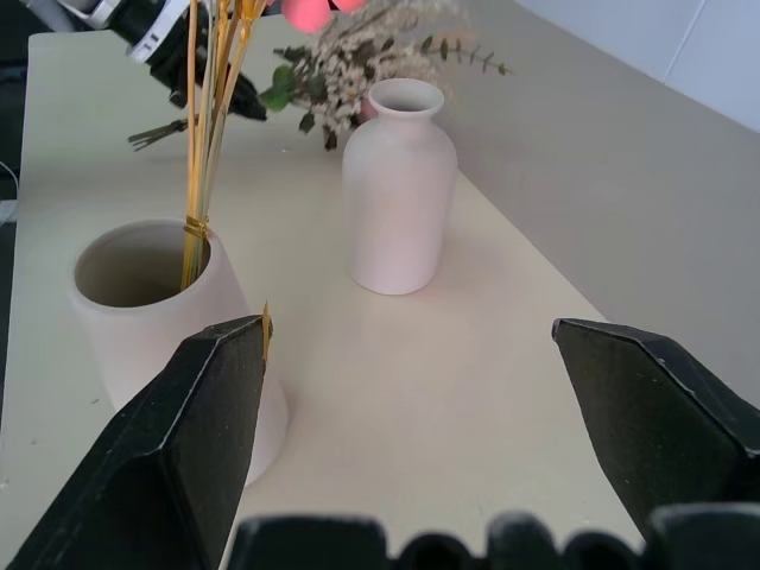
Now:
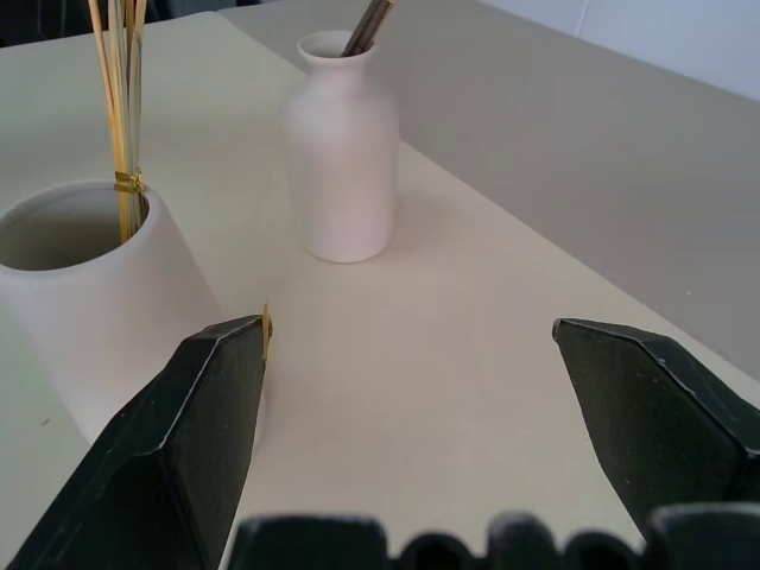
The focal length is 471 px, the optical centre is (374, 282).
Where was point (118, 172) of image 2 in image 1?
[189, 216]
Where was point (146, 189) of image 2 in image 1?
[211, 235]
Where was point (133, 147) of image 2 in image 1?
[205, 197]
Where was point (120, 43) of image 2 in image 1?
[206, 114]
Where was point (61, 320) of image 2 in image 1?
[125, 345]
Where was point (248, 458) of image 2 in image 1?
on the gripper
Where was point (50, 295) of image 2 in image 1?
[119, 325]
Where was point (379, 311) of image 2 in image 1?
[410, 347]
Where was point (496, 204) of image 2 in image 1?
[545, 253]
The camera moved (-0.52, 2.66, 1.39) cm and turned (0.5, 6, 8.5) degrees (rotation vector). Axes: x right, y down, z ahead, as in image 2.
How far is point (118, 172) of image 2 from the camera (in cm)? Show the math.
Match in image 1: (189, 216)
Lens distortion: small
With the camera's turn undone = (189, 216) rotated by (-0.5, -6, -8.5) degrees = (122, 250)
Shift in y = 250 - 172 = 78 px
Pixels from centre = 250 - 282 = -32 px
Depth = (focal length × move down - pixels from centre × move ahead) / shift = (471 × 2.66 - (-32) × 1.39) / 78 = (1252.86 - (-44.48)) / 78 = 1297.34 / 78 = 16.6 cm
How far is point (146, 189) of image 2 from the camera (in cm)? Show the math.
Match in image 1: (211, 235)
Lens distortion: small
With the camera's turn undone = (211, 235) rotated by (-0.5, -6, -8.5) degrees = (149, 267)
Shift in y = 267 - 189 = 78 px
Pixels from centre = 267 - 282 = -15 px
Depth = (focal length × move down - pixels from centre × move ahead) / shift = (471 × 2.66 - (-15) × 1.39) / 78 = (1252.86 - (-20.85)) / 78 = 1273.71 / 78 = 16.3 cm
